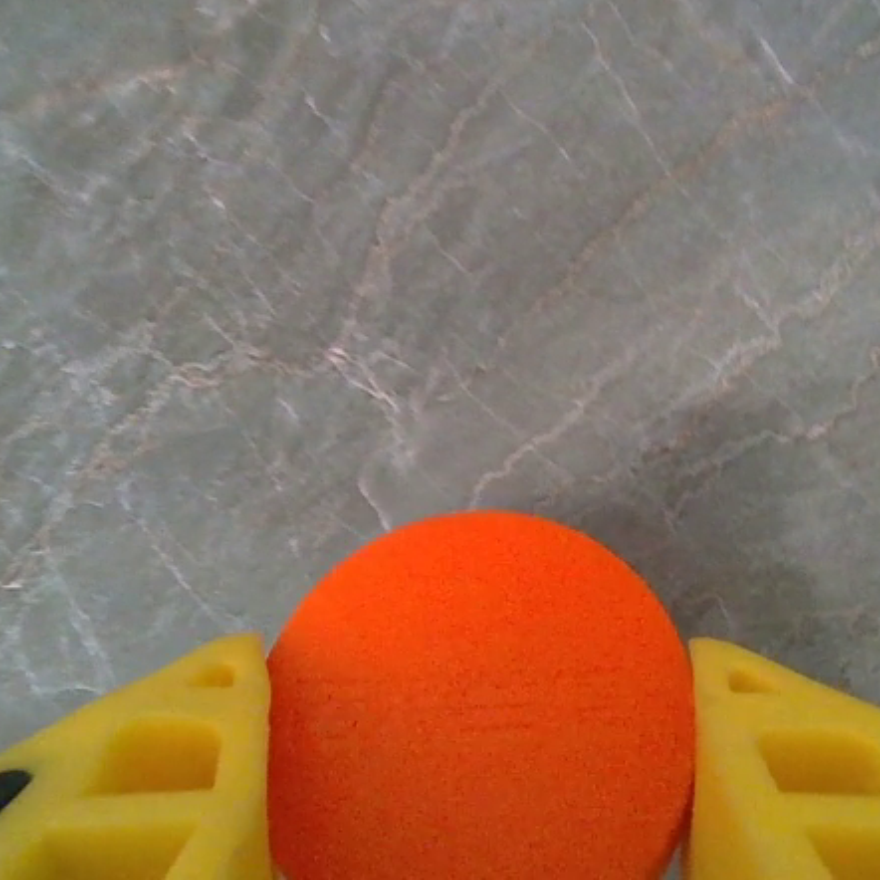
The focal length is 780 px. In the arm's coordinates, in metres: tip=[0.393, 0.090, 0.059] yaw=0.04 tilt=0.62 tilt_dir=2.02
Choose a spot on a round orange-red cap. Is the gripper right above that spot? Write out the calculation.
Round orange-red cap: pixel (480, 711)
Where the gripper would land: (498, 688)
Error right in the image ~ 0.004 m
Error up in the image ~ 0.003 m
Image right, in the arm's axes = (cos(yaw), sin(yaw)) = (cos(0.04), sin(0.04)) = (0.999, 0.040)
Image up, in the arm's axes = (-sin(yaw), cos(yaw)) = (-0.040, 0.999)
Move = error right * image right + error up * image up = 0.004 * (0.999, 0.040) + 0.003 * (-0.040, 0.999) = (0.004, 0.003) m
Target = tip + move = (0.393, 0.090) + (0.004, 0.003) = (0.397, 0.093) m
Distance to move = sqrt(0.004**2 + 0.003**2) = 0.005 m
Lined up (within 0.02 m)? 0.005 < 0.02, so yes
